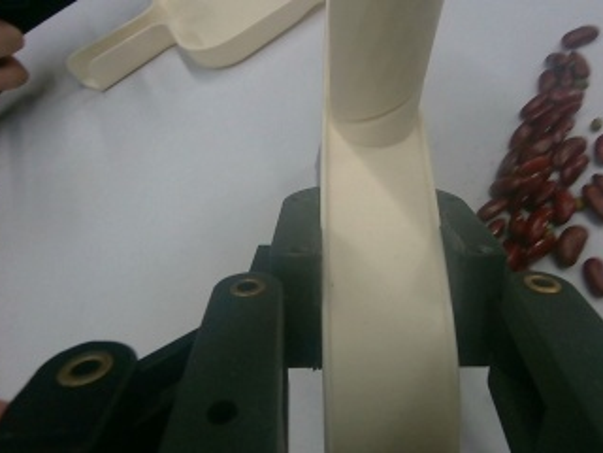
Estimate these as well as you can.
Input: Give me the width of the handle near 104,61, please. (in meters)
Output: Just about 0.033 m.
